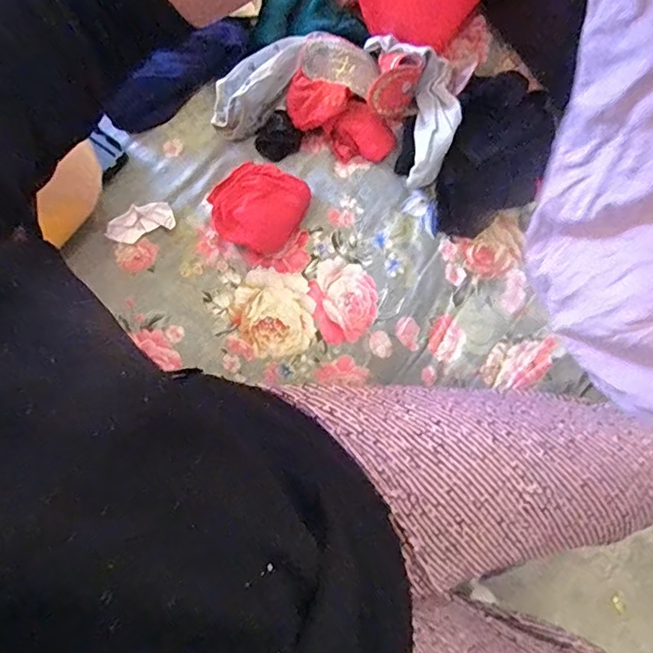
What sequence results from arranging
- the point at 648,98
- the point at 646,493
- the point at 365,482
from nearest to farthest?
1. the point at 648,98
2. the point at 365,482
3. the point at 646,493

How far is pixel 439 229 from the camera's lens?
555mm

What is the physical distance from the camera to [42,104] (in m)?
0.21

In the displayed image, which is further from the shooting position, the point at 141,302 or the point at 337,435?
the point at 141,302

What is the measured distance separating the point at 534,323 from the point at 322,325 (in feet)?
0.76

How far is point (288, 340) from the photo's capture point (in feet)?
1.82

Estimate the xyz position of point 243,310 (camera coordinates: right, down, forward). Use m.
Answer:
(-0.093, -0.019, 0.558)

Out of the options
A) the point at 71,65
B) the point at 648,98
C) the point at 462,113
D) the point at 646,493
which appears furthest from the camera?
the point at 462,113

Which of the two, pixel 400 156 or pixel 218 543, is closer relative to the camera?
pixel 218 543

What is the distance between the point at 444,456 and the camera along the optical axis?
1.407ft

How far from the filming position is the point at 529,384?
53.3 cm

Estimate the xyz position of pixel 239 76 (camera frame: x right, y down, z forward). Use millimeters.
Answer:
(-99, -285, 549)

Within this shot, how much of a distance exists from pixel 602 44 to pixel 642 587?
93.3cm

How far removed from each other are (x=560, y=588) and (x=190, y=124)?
0.98 m

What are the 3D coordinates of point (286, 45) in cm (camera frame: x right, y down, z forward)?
(-4.5, -32.4, 54.9)

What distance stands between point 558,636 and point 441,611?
13.7 centimetres

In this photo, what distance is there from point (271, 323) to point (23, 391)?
339mm

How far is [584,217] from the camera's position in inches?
14.80

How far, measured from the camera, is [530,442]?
1.444ft

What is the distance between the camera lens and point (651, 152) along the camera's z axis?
0.31 metres

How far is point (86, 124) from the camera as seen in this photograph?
23.6cm

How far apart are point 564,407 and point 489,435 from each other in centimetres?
10.0

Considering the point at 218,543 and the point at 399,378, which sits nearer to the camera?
the point at 218,543
